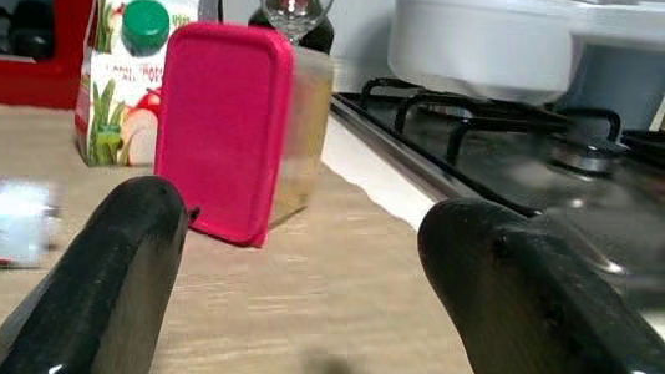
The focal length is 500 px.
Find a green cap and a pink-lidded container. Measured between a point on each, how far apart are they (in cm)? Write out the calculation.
Green cap: pixel (147, 21), depth ≈ 29.2 cm
Pink-lidded container: pixel (244, 109), depth ≈ 21.2 cm
Difference across the image ≈ 8.5 cm
Depth difference = 29.2 - 21.2 = 8.0 cm
Total distance = sqrt(difference across the image^2 + depth difference^2) = sqrt(8.5^2 + 8.0^2) = 11.7 cm
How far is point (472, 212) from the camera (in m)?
0.09
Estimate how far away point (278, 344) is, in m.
0.16
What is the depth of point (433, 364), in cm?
15.6
